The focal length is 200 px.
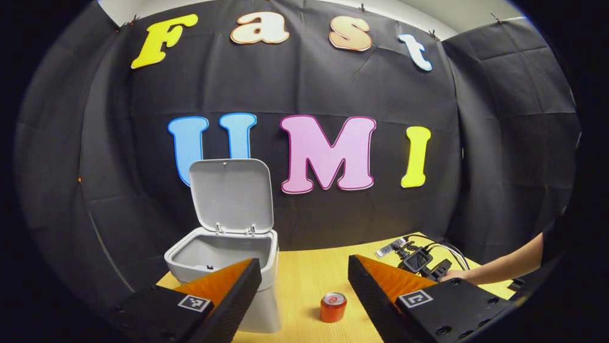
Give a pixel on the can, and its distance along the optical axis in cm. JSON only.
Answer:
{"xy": [333, 307], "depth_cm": 33.4}

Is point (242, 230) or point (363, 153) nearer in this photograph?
point (242, 230)

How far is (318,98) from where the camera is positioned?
2.058 ft

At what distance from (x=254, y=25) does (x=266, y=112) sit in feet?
1.38

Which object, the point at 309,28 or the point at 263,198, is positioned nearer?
the point at 263,198

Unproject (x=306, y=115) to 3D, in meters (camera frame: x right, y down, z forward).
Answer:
(0.005, -0.220, 0.635)

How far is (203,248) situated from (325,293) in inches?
15.69

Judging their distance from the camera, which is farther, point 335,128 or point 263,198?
point 335,128

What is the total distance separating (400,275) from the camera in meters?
0.10

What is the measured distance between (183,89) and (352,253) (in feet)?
3.25

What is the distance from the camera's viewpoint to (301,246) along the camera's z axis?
2.539 ft

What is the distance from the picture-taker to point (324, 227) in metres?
0.76

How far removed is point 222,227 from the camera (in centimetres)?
41.8

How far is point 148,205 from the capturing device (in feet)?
2.02

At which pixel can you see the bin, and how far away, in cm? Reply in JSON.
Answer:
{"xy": [221, 256], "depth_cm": 42.8}

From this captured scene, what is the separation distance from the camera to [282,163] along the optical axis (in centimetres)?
66.6

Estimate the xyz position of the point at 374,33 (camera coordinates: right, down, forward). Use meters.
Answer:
(0.301, -0.661, 0.576)

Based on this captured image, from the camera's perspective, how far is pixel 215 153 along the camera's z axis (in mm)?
616

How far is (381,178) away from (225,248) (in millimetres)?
630
